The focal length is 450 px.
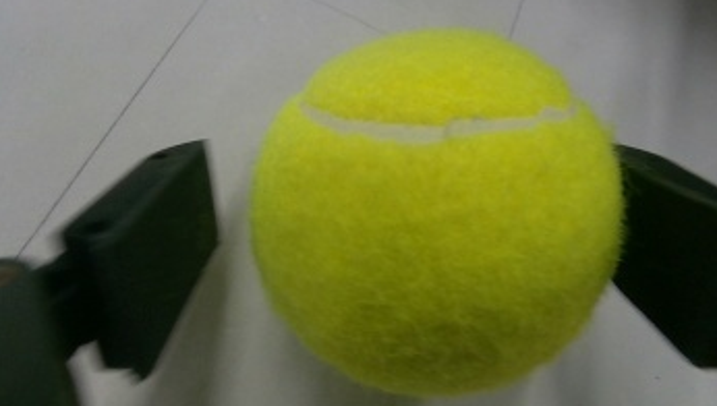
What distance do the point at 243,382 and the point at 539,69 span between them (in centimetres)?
8.8

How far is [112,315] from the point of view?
0.065 metres

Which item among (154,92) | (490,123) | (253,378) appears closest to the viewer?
(490,123)

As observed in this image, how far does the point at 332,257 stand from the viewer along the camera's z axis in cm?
6.2

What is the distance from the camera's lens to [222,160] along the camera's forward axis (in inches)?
4.72

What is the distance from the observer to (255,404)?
0.101 metres

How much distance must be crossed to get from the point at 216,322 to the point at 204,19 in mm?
88

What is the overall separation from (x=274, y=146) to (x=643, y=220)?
6.3cm

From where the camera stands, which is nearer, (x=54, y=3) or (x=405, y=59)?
(x=405, y=59)

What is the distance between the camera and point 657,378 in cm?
12.2

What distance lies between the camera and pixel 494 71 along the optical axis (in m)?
0.066

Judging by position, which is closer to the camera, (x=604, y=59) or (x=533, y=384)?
(x=533, y=384)

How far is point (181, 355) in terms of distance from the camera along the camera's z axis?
0.102 meters

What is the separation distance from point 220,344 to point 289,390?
1.9 centimetres

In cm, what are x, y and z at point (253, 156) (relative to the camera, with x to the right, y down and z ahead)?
(-2.8, -1.3, 12.2)

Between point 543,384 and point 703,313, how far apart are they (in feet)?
0.198

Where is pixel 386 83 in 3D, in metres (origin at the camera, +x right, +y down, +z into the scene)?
(0.004, -0.017, 0.065)

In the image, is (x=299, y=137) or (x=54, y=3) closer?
(x=299, y=137)

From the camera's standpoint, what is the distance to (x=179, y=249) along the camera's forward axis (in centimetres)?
8.0

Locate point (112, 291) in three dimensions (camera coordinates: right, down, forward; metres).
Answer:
(-0.034, 0.012, 0.064)

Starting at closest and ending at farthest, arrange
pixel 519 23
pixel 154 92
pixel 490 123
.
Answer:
1. pixel 490 123
2. pixel 154 92
3. pixel 519 23

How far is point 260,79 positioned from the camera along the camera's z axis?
13.1 cm
